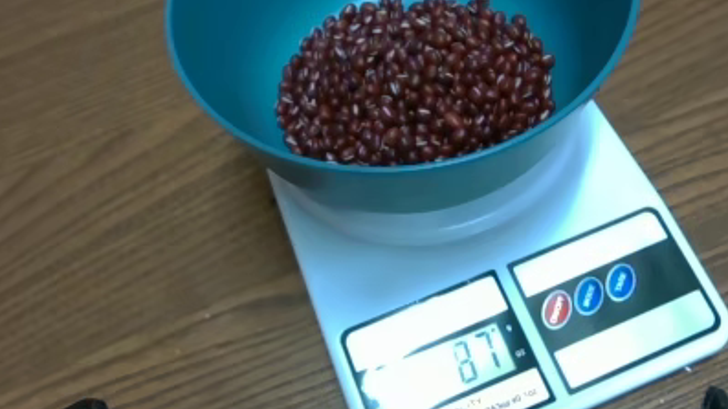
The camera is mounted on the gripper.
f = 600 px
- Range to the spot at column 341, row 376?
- approximately 9.0 inches
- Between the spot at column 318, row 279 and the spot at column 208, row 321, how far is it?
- approximately 2.3 inches
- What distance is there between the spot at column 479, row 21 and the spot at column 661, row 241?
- approximately 4.7 inches
